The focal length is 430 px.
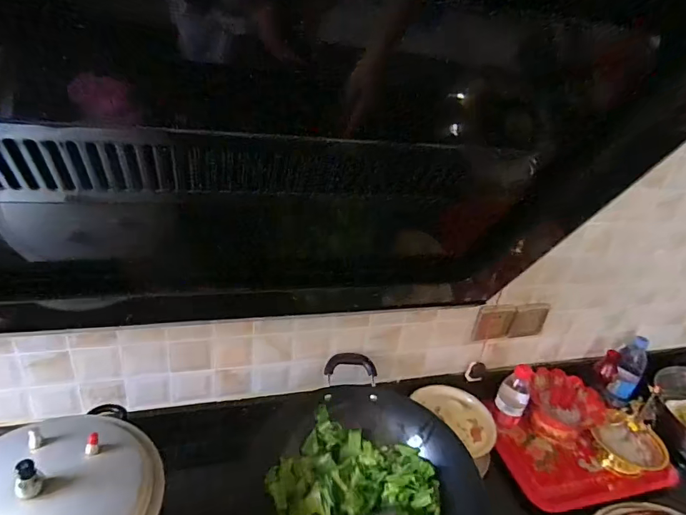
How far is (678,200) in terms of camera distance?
991 mm

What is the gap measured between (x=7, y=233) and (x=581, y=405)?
47.23 inches

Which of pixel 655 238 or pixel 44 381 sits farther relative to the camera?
pixel 655 238

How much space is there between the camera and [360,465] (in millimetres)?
763

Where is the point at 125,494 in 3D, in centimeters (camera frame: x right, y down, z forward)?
(-26.2, 28.5, 52.5)

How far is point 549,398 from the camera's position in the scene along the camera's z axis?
40.17 inches

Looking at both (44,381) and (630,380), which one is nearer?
(44,381)

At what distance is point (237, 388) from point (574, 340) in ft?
2.71

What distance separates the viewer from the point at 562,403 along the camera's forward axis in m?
1.01

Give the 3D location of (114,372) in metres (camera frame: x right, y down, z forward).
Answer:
(-0.401, 0.200, 0.760)

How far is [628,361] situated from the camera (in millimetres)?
1097

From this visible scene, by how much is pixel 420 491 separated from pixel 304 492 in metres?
0.19

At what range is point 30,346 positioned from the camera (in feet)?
2.30

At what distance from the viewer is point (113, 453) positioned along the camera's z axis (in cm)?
55.6

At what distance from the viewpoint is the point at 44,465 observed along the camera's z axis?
52.1cm

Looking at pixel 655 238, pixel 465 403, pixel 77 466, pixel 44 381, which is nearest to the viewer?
pixel 77 466

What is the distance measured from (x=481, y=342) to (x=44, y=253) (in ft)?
2.86

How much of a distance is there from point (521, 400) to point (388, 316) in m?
0.39

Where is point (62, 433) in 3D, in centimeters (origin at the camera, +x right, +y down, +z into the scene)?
(-36.2, 22.7, 56.0)

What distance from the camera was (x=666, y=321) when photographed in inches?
45.54

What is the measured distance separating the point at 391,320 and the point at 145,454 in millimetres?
489

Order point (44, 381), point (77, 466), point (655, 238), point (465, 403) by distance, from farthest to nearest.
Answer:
point (655, 238), point (465, 403), point (44, 381), point (77, 466)

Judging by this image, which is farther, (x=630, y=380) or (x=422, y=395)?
(x=630, y=380)
